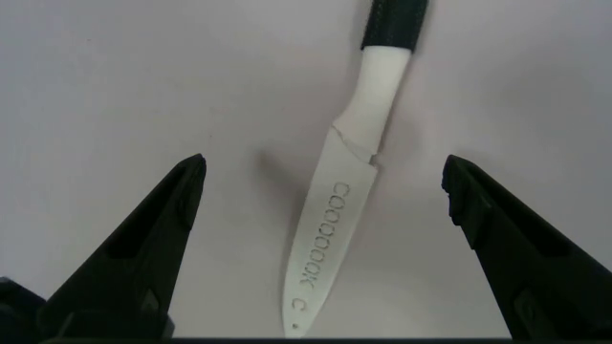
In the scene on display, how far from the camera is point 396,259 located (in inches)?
6.43

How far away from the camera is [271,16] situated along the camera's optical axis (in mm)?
151

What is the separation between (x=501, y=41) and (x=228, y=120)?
13.5 centimetres

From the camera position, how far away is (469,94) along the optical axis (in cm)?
14.6

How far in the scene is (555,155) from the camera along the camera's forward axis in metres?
0.146

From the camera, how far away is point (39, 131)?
0.175 meters

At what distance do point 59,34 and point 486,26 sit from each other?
213 millimetres

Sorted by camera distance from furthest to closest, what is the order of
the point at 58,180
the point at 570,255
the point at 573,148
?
the point at 58,180
the point at 573,148
the point at 570,255

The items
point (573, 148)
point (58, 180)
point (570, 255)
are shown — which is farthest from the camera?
point (58, 180)

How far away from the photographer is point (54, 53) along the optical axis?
0.545 feet

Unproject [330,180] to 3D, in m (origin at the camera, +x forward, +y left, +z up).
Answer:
(0.159, -0.013, -0.005)

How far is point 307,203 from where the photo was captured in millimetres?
163

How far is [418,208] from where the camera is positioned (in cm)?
15.8

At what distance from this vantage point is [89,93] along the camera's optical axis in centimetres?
16.8

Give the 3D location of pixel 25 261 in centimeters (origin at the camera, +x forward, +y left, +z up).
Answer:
(19.2, 17.2, -5.6)

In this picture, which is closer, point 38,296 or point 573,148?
point 573,148

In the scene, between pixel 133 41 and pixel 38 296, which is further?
pixel 38 296

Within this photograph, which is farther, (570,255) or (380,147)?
(380,147)

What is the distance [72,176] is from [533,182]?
0.245 metres

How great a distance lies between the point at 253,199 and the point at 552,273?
0.128 metres

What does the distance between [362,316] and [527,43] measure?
0.157m

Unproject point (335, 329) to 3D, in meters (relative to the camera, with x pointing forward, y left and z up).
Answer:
(0.174, -0.018, -0.088)
